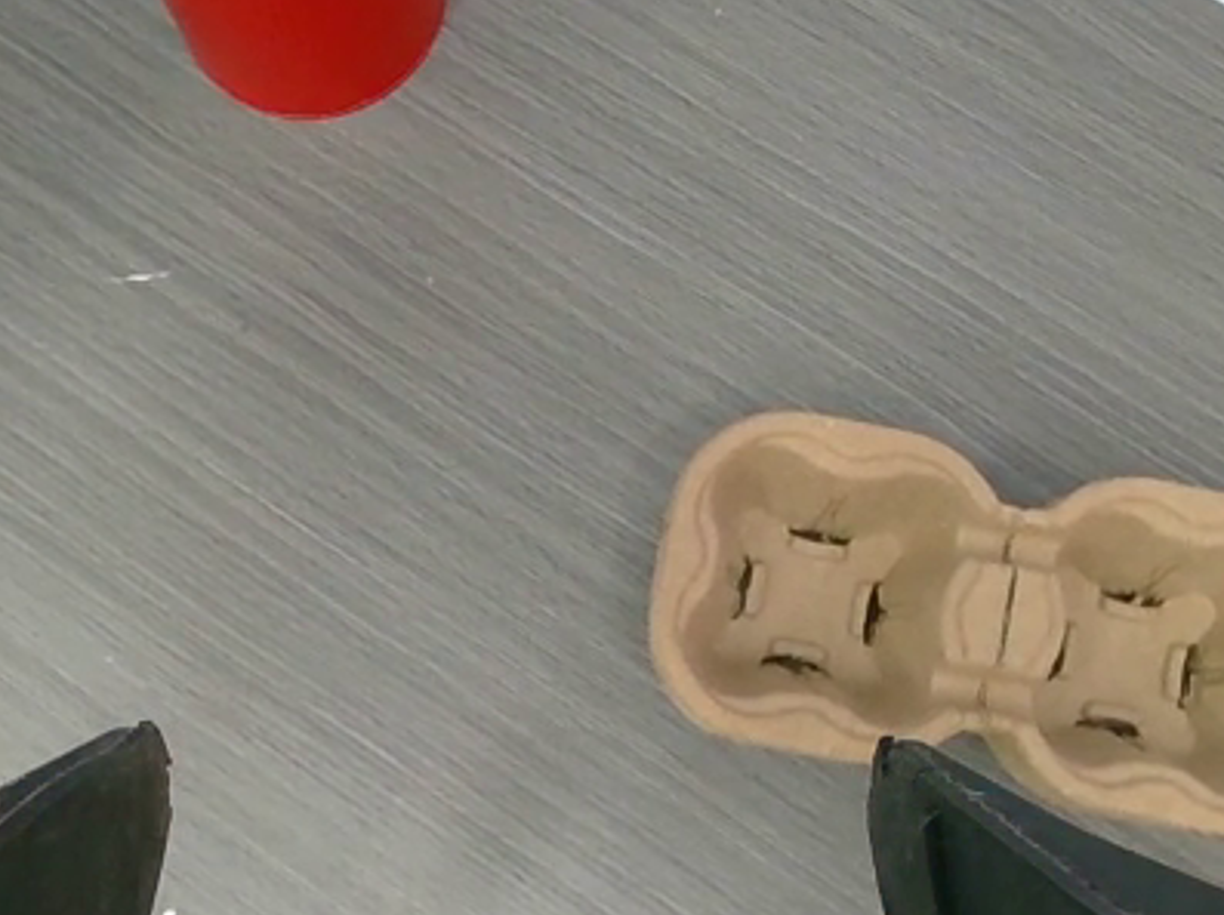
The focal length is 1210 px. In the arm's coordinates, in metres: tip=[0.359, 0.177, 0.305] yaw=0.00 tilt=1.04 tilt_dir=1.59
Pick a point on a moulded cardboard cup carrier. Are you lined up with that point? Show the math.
Moulded cardboard cup carrier: at (994, 626)
Spot straight below the gripper: (550, 804)
Error right in the image ≈ 0.137 m
Error up in the image ≈ 0.054 m
Image right, in the arm's axes = (cos(yaw), sin(yaw)) = (cos(0.00), sin(0.00)) = (1.000, 0.000)
Image up, in the arm's axes = (-sin(yaw), cos(yaw)) = (0.000, 1.000)
Move = error right × image right + error up × image up = 0.137 × (1.000, 0.000) + 0.054 × (0.000, 1.000) = (0.137, 0.054) m
Goal = tip + move = (0.359, 0.177) + (0.137, 0.054) = (0.496, 0.231) m
Distance to move = √(0.137² + 0.054²) = 0.147 m
Lined up (within 0.02 m)? 0.147 ≥ 0.02, so no
